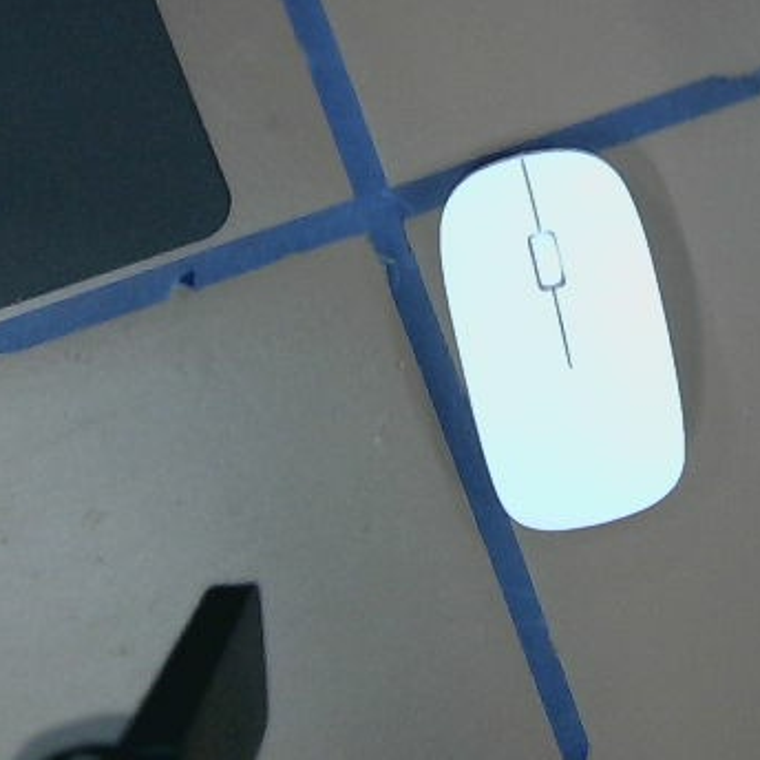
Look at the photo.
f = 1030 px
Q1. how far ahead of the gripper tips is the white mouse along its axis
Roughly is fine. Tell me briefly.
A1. 13 cm more.

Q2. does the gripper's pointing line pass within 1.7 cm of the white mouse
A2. No

